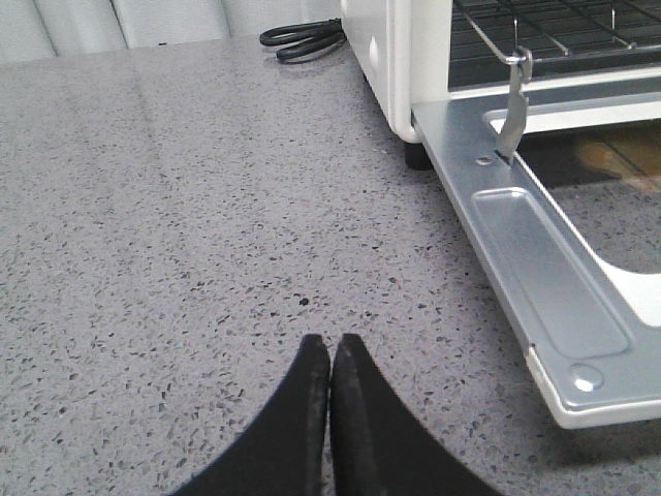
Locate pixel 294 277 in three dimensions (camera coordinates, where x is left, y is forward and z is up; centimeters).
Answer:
(1.6, 22.2, -2.2)

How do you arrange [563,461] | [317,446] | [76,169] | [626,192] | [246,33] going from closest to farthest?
[317,446] < [563,461] < [626,192] < [76,169] < [246,33]

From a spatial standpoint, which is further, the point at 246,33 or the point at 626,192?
the point at 246,33

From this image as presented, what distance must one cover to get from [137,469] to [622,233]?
0.202m

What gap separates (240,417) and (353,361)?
0.287 feet

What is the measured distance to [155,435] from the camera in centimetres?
16.6

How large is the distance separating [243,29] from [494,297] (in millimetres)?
481

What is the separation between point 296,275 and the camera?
22.2 cm

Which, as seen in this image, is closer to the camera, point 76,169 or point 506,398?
point 506,398

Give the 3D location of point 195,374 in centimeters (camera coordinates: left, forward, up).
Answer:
(4.9, 18.4, -5.3)

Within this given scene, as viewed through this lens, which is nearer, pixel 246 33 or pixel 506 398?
pixel 506 398

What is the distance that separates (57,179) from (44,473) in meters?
0.209

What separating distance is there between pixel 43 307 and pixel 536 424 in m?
0.200

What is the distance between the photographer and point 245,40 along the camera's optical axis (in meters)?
0.544

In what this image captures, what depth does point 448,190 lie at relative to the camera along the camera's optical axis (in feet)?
0.629

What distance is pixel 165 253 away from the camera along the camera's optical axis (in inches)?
9.64

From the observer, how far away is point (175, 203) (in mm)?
282

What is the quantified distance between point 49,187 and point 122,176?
0.142 feet

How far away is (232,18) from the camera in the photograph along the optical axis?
1.872ft

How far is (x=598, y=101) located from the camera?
0.234 m

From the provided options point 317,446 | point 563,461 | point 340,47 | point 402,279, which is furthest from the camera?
point 340,47

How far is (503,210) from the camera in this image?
174 millimetres

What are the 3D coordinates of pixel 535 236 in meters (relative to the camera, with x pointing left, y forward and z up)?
(-0.065, 0.161, -0.003)
